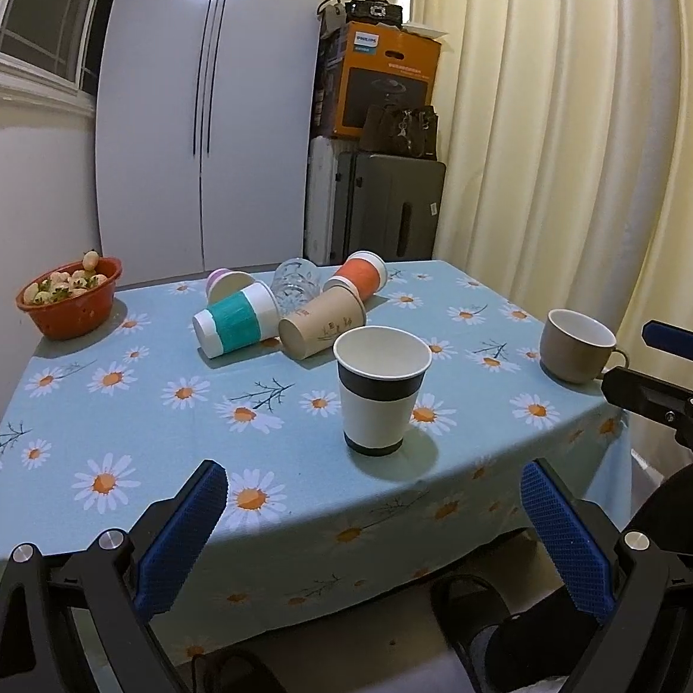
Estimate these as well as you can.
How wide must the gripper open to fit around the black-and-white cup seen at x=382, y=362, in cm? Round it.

approximately 6 cm

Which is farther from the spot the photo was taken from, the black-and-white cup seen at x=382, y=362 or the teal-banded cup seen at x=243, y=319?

the teal-banded cup

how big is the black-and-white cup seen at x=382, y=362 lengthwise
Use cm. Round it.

approximately 11 cm

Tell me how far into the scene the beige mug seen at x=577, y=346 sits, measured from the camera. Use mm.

approximately 393 mm

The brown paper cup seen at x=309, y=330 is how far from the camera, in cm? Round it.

approximately 39 cm

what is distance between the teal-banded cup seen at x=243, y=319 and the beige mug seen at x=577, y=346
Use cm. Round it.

approximately 39 cm

